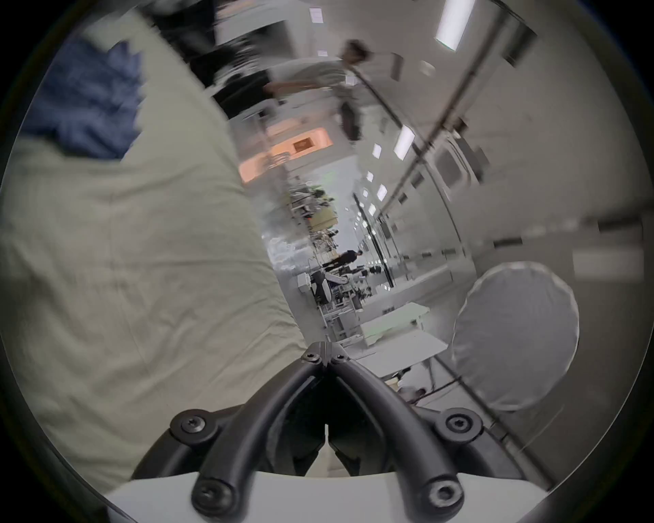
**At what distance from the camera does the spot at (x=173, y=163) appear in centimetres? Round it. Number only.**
33

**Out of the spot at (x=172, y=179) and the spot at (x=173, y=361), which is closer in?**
spot at (x=173, y=361)

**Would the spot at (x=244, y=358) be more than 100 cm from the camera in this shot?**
No

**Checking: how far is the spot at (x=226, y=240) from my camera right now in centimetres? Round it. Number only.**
60

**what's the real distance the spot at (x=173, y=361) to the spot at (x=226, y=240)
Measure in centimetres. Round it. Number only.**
43

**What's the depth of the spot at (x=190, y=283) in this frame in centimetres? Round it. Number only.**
38

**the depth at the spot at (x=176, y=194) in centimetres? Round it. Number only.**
35

